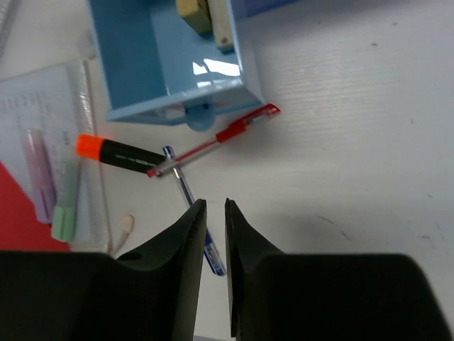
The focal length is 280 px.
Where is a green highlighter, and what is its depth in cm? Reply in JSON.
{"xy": [65, 211], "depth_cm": 32.9}
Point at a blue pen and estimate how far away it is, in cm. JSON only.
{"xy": [210, 252], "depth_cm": 29.7}
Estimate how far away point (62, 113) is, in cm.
33.6
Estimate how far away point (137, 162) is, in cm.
30.0
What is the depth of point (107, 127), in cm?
32.2
